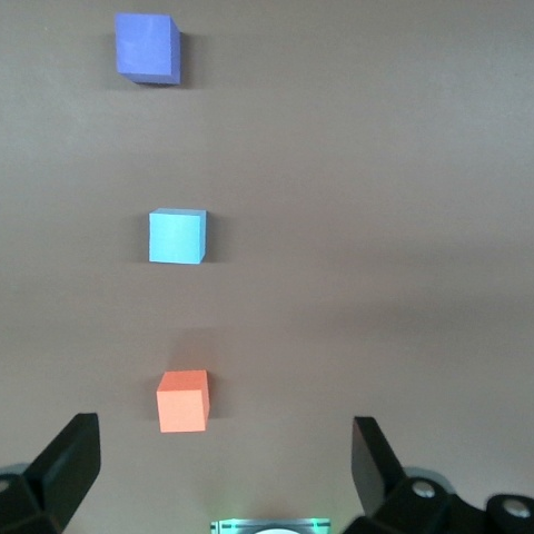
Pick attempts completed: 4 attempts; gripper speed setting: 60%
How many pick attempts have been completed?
4 attempts
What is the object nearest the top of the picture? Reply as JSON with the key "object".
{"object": "blue block"}
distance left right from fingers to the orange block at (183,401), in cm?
left by 8.7cm
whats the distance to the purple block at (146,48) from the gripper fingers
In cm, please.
approximately 44.3cm
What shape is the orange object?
The orange object is shaped like a cube.
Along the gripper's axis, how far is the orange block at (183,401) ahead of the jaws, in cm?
approximately 39.7cm
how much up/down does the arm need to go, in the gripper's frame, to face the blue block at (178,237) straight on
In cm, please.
up by 5.6cm
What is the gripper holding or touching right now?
The gripper isn't holding anything; the space between its black fingers is open.
